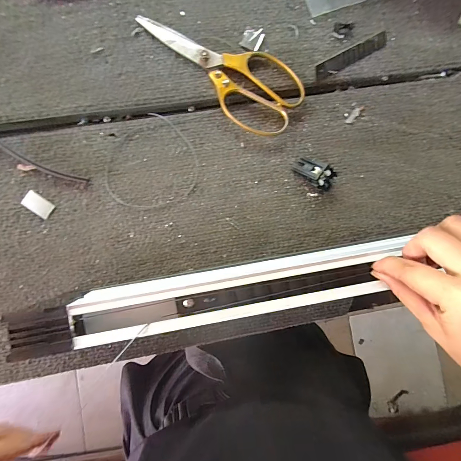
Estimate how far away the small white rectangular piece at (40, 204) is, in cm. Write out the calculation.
Opposite edges: (24, 195), (51, 213)
Real span across the view ≈ 3.3 cm
Span in pixels = √((51 − 24)² + (213 − 195)²) = 32 px
Focal length ≈ 300 px
Depth = focal length × real span / span in pixels = 300 × 3.3 / 32 = 30.9 cm
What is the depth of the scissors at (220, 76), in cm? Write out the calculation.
Opposite edges: (135, 17), (288, 119)
Real span across the view ≈ 20.2 cm
Span in pixels = √((288 − 135)² + (119 − 17)²) = 184 px
Depth = focal length × real span / span in pixels = 300 × 20.2 / 184 = 32.9 cm
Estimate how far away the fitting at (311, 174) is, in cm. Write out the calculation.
Opposite edges: (294, 162), (331, 186)
Real span across the view ≈ 4.9 cm
Span in pixels = √((331 − 294)² + (186 − 162)²) = 44 px
Depth = focal length × real span / span in pixels = 300 × 4.9 / 44 = 33.4 cm
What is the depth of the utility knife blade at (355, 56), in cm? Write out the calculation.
Opposite edges: (315, 75), (386, 36)
Real span across the view ≈ 9.4 cm
Span in pixels = √((386 − 315)² + (75 − 36)²) = 81 px
Depth = focal length × real span / span in pixels = 300 × 9.4 / 81 = 34.8 cm
